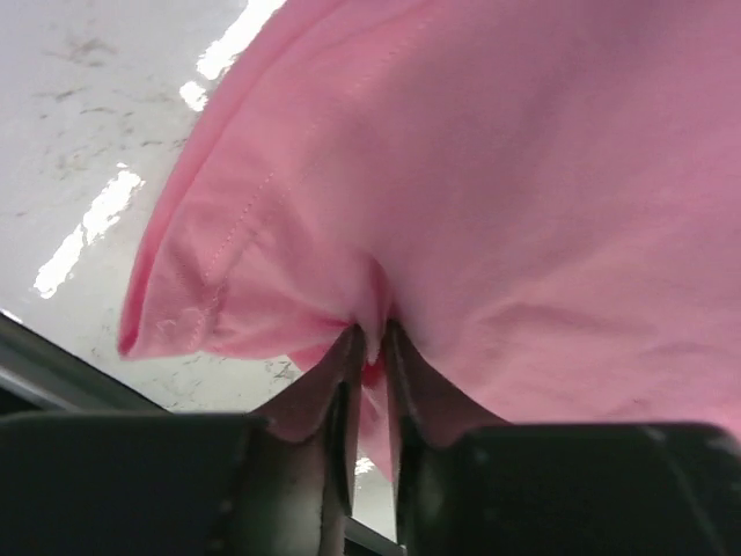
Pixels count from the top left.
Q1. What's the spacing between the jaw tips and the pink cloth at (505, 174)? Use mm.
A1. Distance is 67 millimeters.

